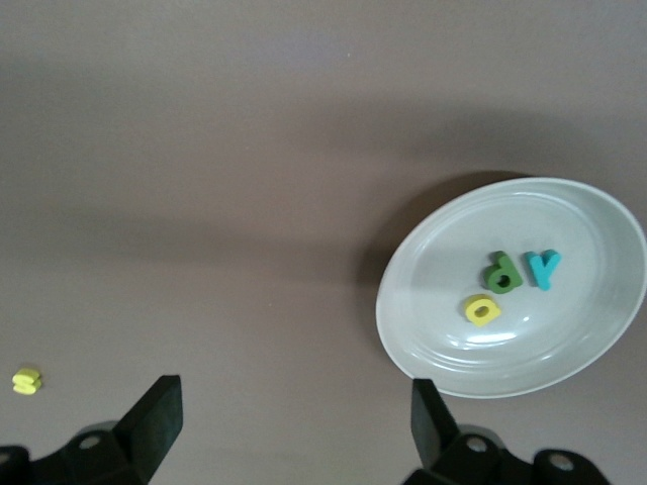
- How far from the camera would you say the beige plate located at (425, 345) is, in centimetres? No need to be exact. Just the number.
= 33
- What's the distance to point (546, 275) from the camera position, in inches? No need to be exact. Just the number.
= 12
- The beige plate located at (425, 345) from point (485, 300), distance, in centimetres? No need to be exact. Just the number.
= 6
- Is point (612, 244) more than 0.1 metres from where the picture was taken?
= yes
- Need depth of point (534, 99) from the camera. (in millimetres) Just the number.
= 251
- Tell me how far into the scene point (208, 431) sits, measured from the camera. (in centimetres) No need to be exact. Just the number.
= 40
